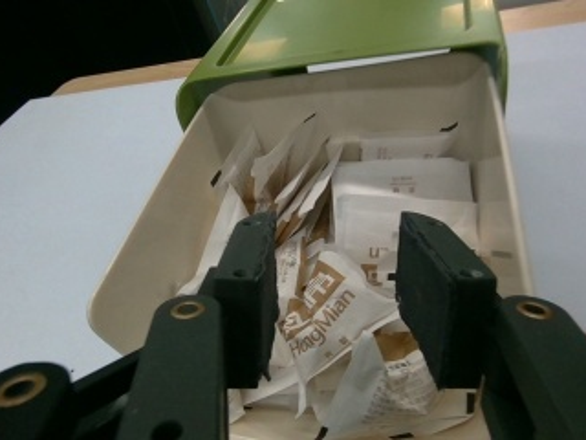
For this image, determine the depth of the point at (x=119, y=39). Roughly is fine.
123 centimeters
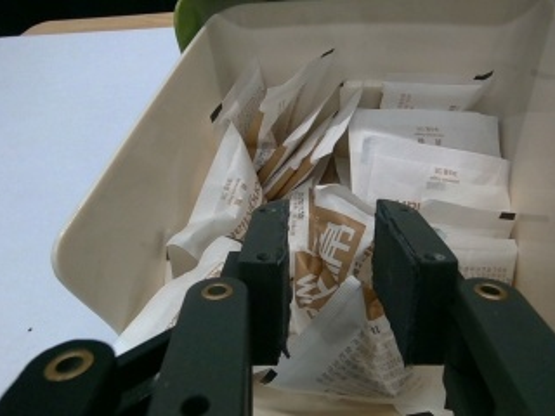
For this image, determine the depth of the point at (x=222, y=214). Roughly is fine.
15 centimeters
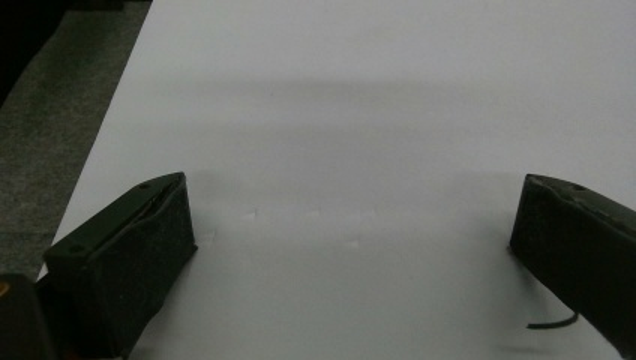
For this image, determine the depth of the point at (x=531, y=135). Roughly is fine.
15 centimeters
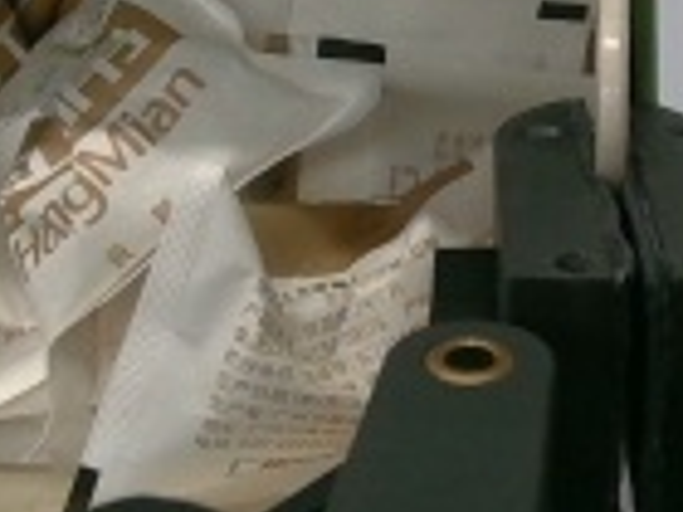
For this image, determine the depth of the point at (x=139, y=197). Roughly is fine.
14 centimeters
